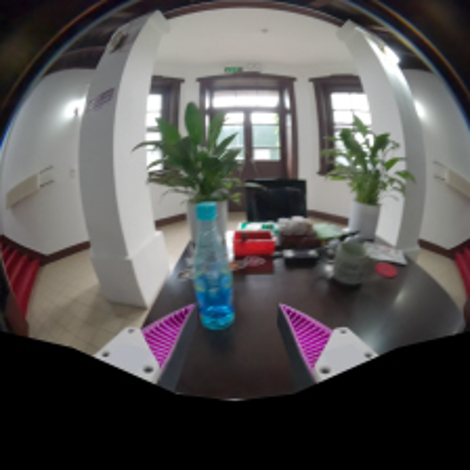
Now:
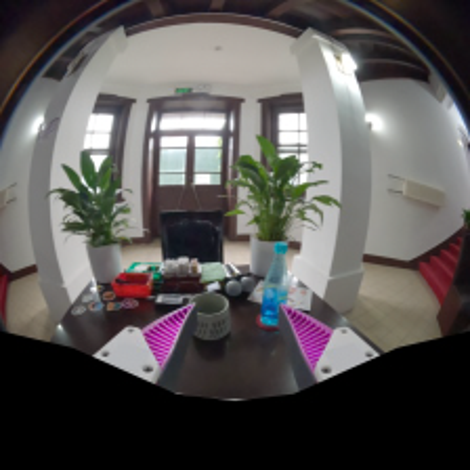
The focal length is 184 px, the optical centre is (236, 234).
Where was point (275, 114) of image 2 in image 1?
[328, 93]
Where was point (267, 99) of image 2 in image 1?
[318, 79]
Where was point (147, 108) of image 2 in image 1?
[198, 86]
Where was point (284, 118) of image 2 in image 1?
[336, 98]
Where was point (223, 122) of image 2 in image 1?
[277, 100]
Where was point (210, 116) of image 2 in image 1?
[263, 94]
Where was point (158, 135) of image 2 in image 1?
[212, 112]
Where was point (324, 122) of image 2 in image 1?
[385, 109]
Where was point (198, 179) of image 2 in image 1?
[257, 154]
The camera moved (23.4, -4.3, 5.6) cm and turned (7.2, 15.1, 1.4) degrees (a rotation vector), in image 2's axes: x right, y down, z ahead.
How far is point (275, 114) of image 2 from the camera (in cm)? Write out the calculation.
Match in image 1: (328, 93)
Lens distortion: too large to triangulate
Depth ≈ 319.3 cm
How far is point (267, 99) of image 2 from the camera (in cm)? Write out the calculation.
Match in image 1: (318, 79)
Lens distortion: too large to triangulate
Depth ≈ 297.0 cm
